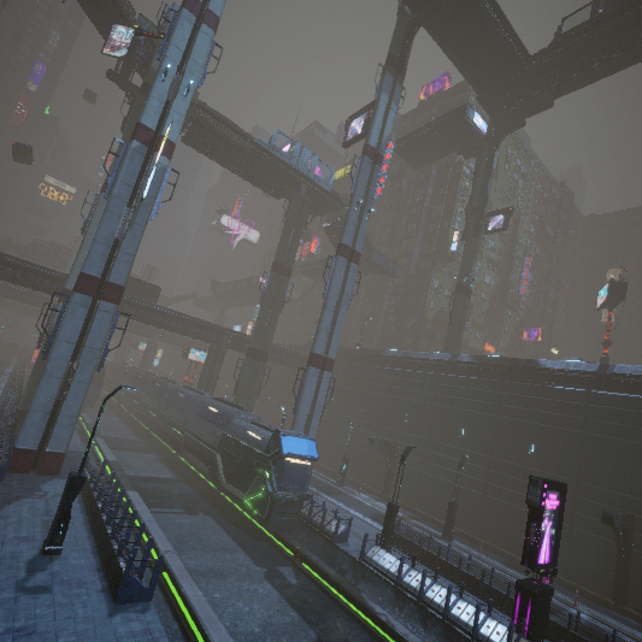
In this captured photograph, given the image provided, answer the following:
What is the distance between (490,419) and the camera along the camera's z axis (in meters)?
30.1

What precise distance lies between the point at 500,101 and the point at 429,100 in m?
33.0

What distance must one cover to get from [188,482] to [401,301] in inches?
1506

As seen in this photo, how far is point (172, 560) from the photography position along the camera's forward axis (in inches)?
573

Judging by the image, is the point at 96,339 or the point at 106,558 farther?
the point at 96,339

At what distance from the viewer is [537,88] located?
37322 mm

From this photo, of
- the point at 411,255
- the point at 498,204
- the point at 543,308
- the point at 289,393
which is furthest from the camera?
the point at 543,308

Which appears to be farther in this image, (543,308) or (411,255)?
(543,308)

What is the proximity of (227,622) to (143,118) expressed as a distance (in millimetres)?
24407

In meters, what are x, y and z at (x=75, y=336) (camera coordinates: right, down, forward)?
(-12.55, 0.81, 19.95)

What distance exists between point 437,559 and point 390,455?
637 inches

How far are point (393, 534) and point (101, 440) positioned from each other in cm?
2389

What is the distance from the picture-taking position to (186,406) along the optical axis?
114ft

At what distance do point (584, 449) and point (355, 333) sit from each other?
39251mm

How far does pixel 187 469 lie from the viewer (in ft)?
103

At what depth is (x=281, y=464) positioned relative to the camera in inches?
869

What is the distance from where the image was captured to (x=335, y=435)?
4326cm

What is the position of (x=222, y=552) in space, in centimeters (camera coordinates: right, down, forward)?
(-463, 1090, 1789)

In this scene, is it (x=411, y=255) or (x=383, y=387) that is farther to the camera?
(x=411, y=255)

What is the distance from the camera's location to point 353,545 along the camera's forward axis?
65.4ft

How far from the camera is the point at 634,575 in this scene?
21.0 meters

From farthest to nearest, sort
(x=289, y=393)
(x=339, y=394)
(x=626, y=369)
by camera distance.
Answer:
(x=289, y=393) → (x=339, y=394) → (x=626, y=369)

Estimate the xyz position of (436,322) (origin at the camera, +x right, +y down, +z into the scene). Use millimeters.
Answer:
(17204, 200, 56843)
